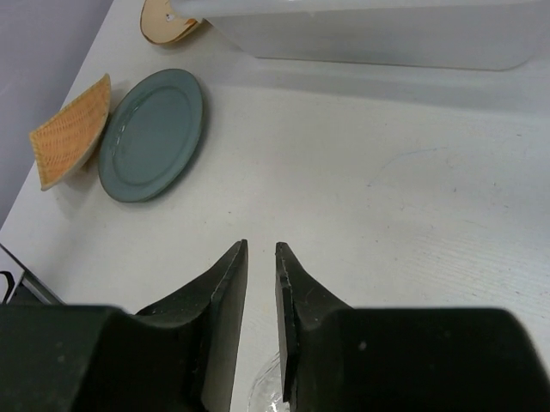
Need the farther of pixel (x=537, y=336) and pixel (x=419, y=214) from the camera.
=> pixel (x=419, y=214)
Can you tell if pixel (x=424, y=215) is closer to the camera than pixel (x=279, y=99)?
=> yes
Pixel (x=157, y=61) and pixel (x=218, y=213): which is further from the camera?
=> pixel (x=157, y=61)
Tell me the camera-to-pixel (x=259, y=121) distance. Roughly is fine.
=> approximately 43 centimetres
